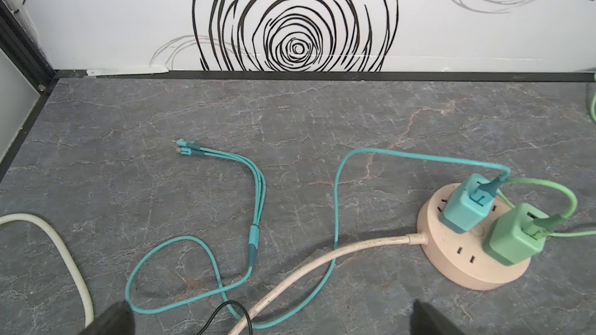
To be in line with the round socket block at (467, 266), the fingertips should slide 19.2 cm to the right.
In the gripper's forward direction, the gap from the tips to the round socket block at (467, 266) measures 14.5 cm.
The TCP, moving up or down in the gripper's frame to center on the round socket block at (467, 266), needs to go 13.9 cm down.
